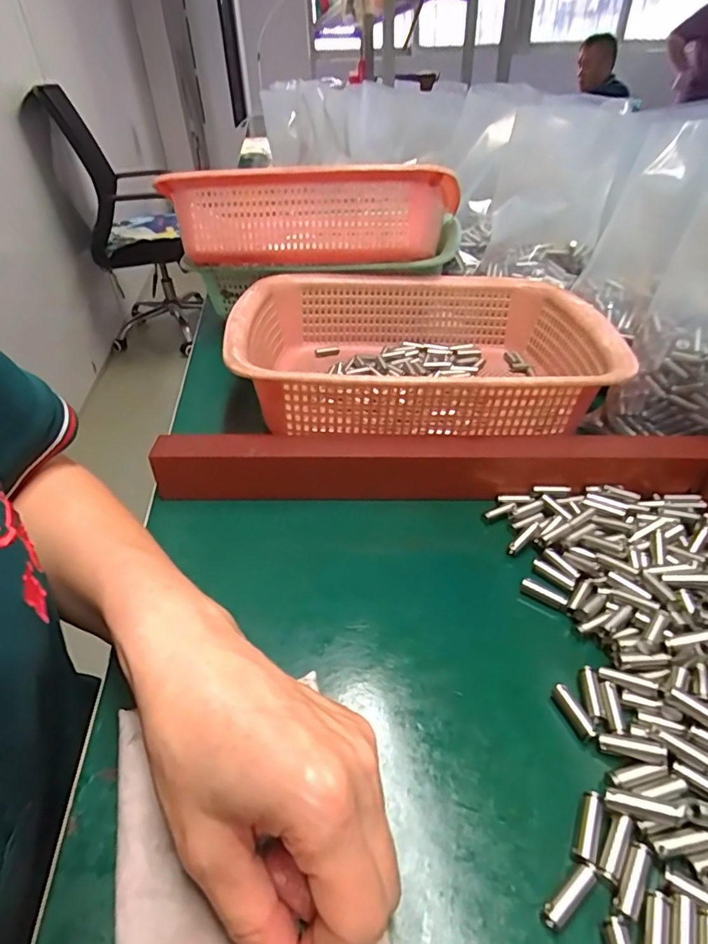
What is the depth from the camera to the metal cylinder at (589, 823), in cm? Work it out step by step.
Edge pixels: (596, 792), (582, 862)
Real span across the line of sight ~ 2.8 cm
Span in the image = sqrt((596 - 582)**2 + (862 - 792)**2) = 71 px
Focal length ~ 510 px
Depth = focal length * real span / span in the image = 510 * 2.8 / 71 = 20.1 cm
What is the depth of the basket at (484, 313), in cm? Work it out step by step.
Edge pixels: (223, 355), (638, 360)
Real span across the line of sight ~ 35.3 cm
Span in the image = sqrt((638 - 223)**2 + (360 - 355)**2) = 415 px
Depth = focal length * real span / span in the image = 510 * 35.3 / 415 = 43.4 cm
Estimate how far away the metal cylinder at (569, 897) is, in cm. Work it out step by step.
Edge pixels: (592, 864), (547, 926)
Real span across the line of sight ~ 2.7 cm
Span in the image = sqrt((592 - 547)**2 + (926 - 864)**2) = 77 px
Depth = focal length * real span / span in the image = 510 * 2.7 / 77 = 17.9 cm
